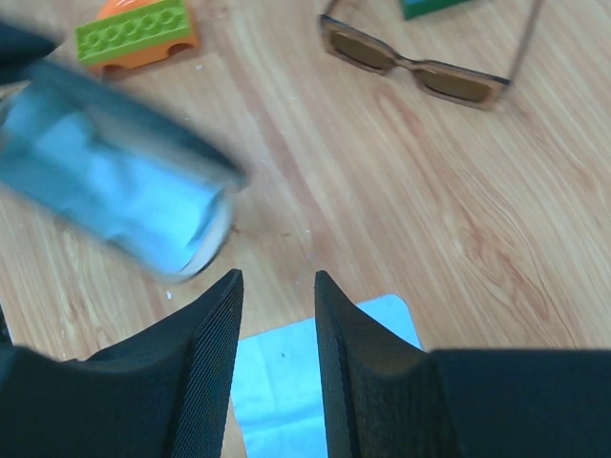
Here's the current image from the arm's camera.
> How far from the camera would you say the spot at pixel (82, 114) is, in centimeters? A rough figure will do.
About 22 cm.
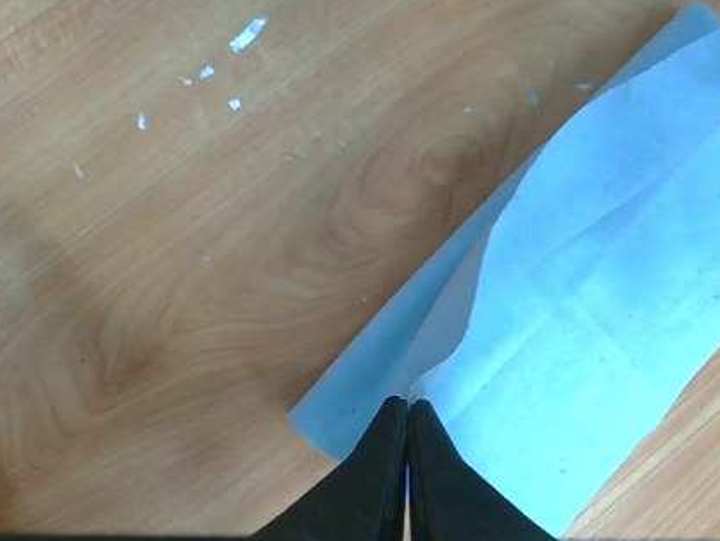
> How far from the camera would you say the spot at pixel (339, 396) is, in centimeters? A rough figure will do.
About 17 cm.
